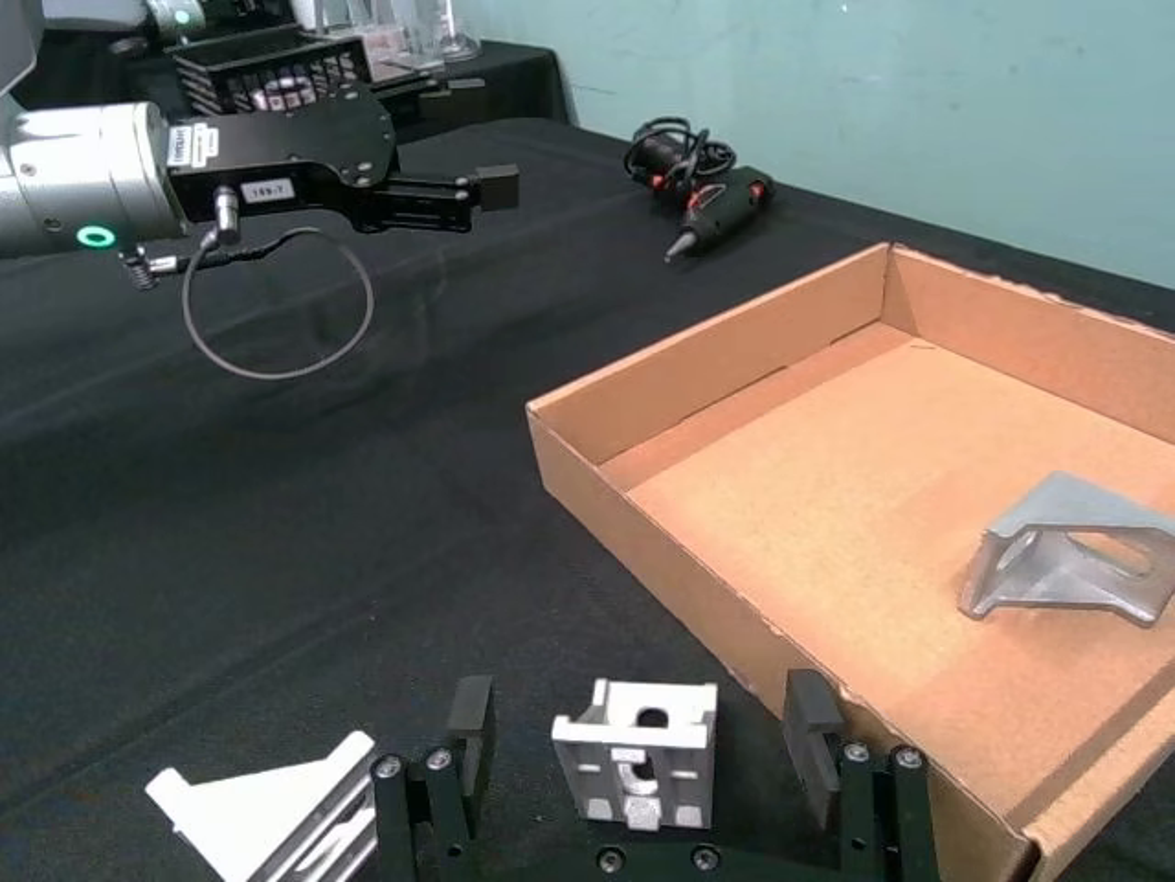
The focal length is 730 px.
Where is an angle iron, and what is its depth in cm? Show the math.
Location: (637, 743)
Opposite edges: (556, 753), (712, 758)
Apparent size = sqrt((712 - 556)^2 + (758 - 753)^2) = 156 px
True size ≈ 3.5 cm
Distance = focal length * true size / apparent size = 730 * 3.5 / 156 = 16.4 cm
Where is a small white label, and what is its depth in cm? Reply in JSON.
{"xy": [272, 192], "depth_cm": 32.0}
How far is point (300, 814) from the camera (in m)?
0.161
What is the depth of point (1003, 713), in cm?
19.7
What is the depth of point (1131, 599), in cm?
21.1
